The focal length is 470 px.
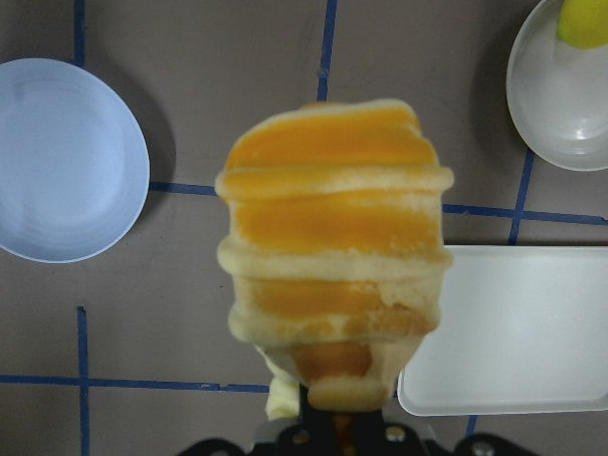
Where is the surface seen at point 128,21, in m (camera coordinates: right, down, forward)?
(-0.170, -0.200, 0.450)

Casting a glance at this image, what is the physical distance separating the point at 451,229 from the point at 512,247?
7.5cm

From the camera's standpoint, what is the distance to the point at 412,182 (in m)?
0.119

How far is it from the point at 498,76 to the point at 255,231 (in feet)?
1.505

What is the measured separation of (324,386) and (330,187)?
0.051 metres

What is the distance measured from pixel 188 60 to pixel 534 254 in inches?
17.25

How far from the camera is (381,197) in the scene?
4.65 inches

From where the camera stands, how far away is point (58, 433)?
0.556 meters

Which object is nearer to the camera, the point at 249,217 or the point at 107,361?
the point at 249,217

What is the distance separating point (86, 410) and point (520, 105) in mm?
598

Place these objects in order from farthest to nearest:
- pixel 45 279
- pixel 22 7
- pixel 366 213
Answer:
pixel 45 279 > pixel 22 7 > pixel 366 213

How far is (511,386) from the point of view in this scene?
58.9cm

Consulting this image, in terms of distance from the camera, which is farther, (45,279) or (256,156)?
(45,279)

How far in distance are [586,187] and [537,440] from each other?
0.338 m

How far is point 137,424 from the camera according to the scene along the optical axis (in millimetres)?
562

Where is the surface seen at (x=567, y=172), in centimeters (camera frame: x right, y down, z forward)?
(29.6, -6.3, 52.7)

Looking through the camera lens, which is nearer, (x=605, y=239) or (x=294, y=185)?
(x=294, y=185)

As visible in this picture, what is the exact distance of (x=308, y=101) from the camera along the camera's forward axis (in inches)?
19.06

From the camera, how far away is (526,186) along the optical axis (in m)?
0.527

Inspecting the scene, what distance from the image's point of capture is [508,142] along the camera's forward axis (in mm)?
512

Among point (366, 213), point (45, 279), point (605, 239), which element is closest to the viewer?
point (366, 213)

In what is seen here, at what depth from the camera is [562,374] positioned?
591 mm

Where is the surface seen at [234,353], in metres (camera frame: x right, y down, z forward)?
(-0.082, 0.147, 0.549)
